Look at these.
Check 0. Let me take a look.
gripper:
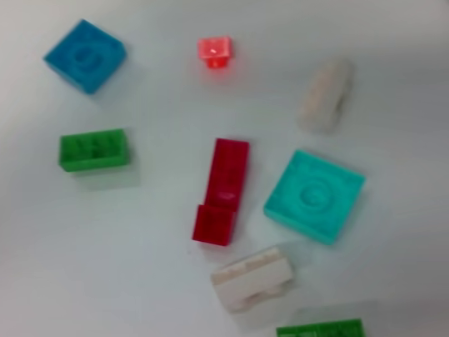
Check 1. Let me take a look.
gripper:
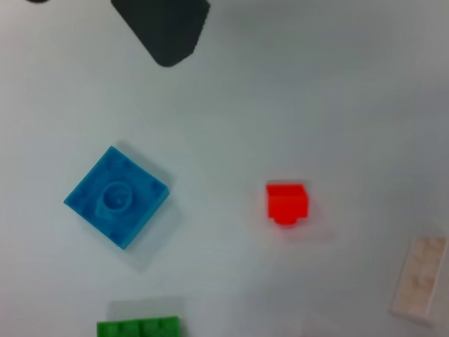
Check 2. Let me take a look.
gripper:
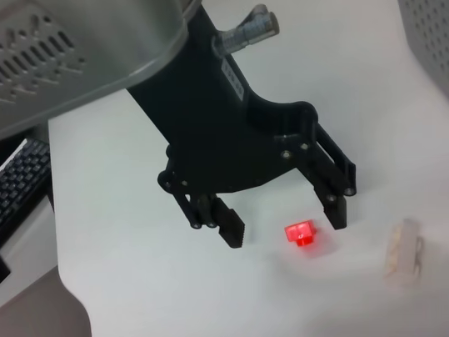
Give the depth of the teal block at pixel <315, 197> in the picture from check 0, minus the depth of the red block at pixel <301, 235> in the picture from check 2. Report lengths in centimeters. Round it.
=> -9 centimeters
